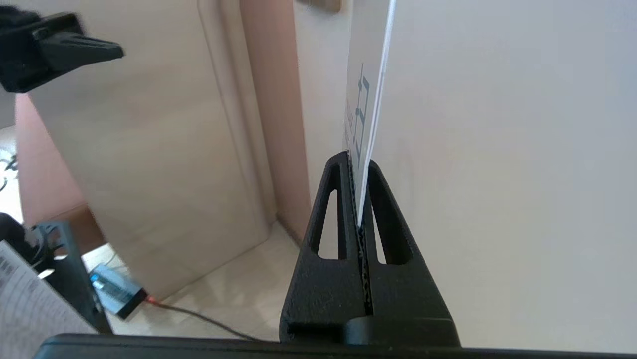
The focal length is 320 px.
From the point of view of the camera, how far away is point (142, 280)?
0.90 metres

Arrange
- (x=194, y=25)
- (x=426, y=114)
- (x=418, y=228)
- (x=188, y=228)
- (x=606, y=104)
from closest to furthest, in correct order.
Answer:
(x=606, y=104) < (x=426, y=114) < (x=418, y=228) < (x=194, y=25) < (x=188, y=228)

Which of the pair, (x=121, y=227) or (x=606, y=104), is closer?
(x=606, y=104)

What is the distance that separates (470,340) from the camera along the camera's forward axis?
0.45 m

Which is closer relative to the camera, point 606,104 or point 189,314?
point 606,104

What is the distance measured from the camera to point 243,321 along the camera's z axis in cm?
91.4

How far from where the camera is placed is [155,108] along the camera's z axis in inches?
26.72

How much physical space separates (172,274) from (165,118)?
0.50 m

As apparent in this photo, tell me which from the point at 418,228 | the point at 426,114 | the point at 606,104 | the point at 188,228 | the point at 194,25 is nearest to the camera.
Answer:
the point at 606,104

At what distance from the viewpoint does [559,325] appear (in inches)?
12.12

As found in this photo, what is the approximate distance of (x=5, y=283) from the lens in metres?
0.26

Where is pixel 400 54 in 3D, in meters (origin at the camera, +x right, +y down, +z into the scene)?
(0.080, -0.129, 0.327)

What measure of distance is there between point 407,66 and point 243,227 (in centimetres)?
82.2

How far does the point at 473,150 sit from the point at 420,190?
100 millimetres

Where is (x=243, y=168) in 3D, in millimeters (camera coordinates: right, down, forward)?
(-225, -34, 914)

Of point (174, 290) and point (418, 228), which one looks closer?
point (418, 228)

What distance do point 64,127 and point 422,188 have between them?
656 millimetres

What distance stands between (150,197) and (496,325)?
76.2 centimetres

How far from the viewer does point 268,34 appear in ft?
2.08

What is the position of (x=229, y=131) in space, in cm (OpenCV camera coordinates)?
(-24.0, -12.5, 83.0)

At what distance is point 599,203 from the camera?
22.7cm

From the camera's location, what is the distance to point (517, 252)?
0.31 m

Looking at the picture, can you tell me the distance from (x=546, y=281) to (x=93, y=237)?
88.9 centimetres
